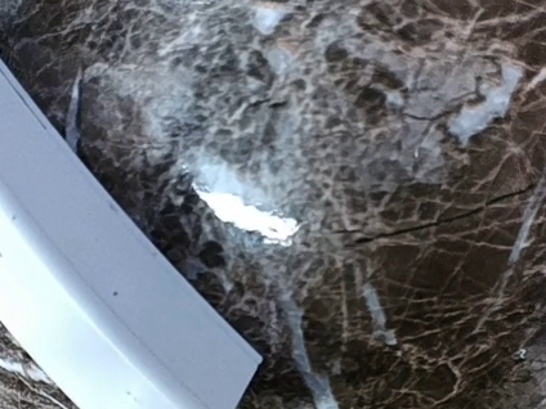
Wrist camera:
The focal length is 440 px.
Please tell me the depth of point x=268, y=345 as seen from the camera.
8.9 cm

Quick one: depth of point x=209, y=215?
8.3 cm

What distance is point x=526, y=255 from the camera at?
6.7 cm

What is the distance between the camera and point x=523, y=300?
7.0 cm

